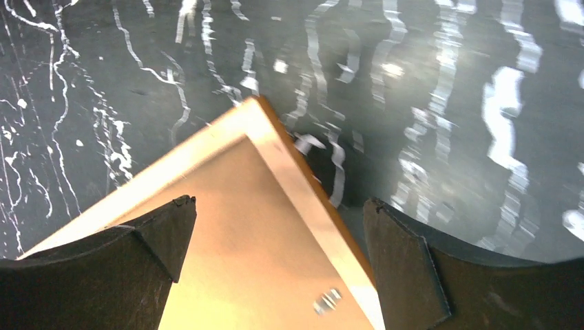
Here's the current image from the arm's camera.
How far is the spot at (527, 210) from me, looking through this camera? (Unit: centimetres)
Looks like 17.3 centimetres.
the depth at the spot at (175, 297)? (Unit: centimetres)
It's about 22.4 centimetres away.
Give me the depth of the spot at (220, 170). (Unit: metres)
The spot at (220, 170) sits about 0.194 metres away.
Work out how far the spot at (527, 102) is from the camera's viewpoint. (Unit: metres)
Maybe 0.158 metres.
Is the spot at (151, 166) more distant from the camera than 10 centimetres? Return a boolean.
true
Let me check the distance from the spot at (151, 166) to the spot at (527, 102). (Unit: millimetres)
219 millimetres
